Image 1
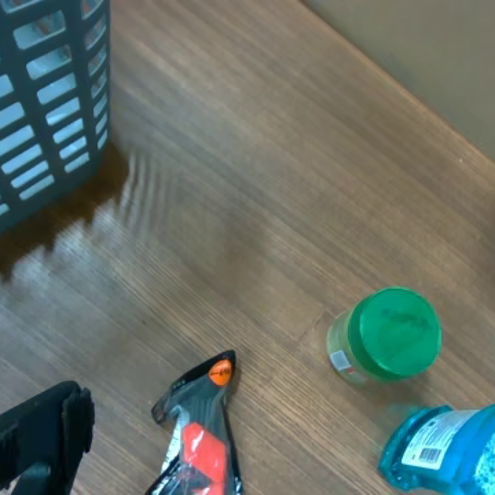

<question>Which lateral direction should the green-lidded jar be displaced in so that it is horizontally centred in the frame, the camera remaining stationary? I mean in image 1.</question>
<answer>left</answer>
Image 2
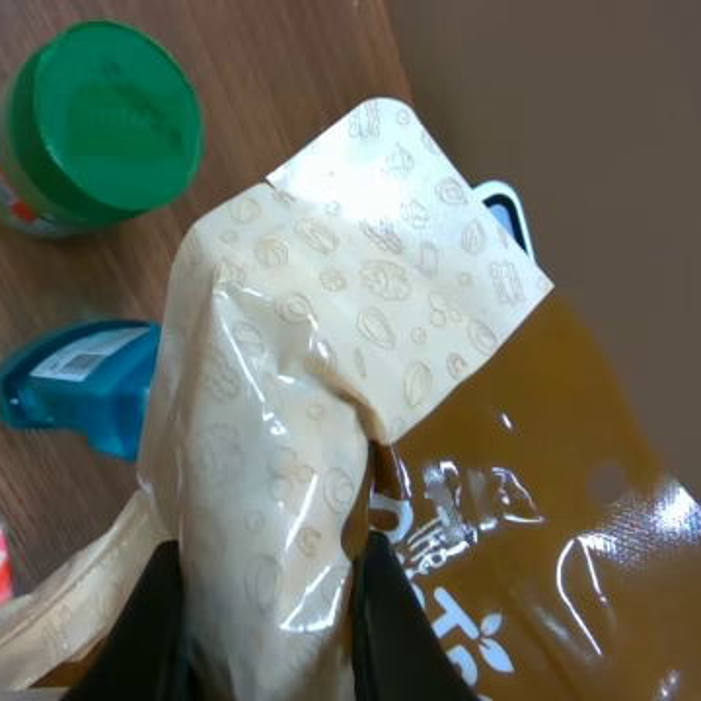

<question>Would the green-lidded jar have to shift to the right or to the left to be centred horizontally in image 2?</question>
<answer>right</answer>
